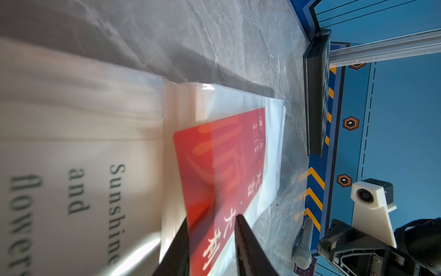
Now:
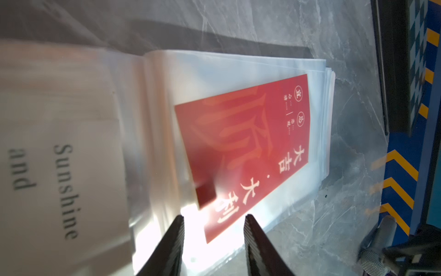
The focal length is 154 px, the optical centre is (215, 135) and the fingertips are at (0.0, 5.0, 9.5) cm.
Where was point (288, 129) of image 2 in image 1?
[255, 155]
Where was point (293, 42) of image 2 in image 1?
[265, 84]
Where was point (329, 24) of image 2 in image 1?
[284, 74]
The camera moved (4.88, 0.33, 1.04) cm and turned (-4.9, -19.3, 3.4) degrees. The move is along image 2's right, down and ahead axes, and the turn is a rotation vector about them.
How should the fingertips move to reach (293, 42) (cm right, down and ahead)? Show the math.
In image 1: (265, 84)
Lens distortion: small
Corrected for the turn = (265, 84) rotated by (4.9, 19.3, -3.4) degrees = (331, 52)
Shift in x = 331 - 293 = 38 px
Pixels from centre = 331 - 215 = 116 px
Depth = (focal length × move right - pixels from centre × move ahead) / shift = (154 × 4.88 - 116 × 1.04) / 38 = (751.52 - 120.64) / 38 = 630.88 / 38 = 16.6 cm
Right of the camera ≈ 8.4 cm
Down from the camera ≈ -9.4 cm
Offset = (right, down, depth) - fingertips = (8.4, -9.4, 16.6) - (0.0, 5.0, 9.5) = (8.4, -14.4, 7.1) cm
Between the fingers? no
